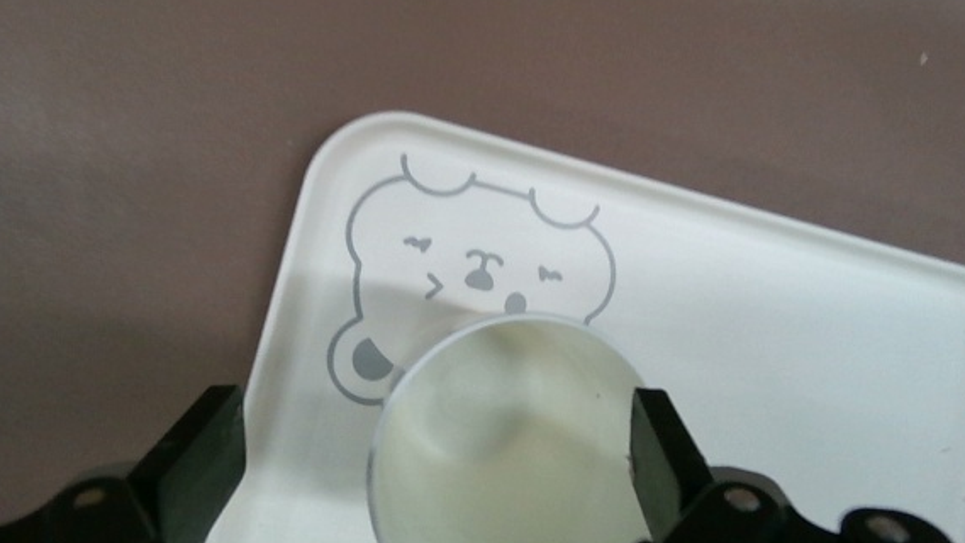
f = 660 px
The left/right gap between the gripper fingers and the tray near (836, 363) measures 16 centimetres right.
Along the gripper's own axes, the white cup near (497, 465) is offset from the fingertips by 2 centimetres right, 4 centimetres down and 6 centimetres forward.
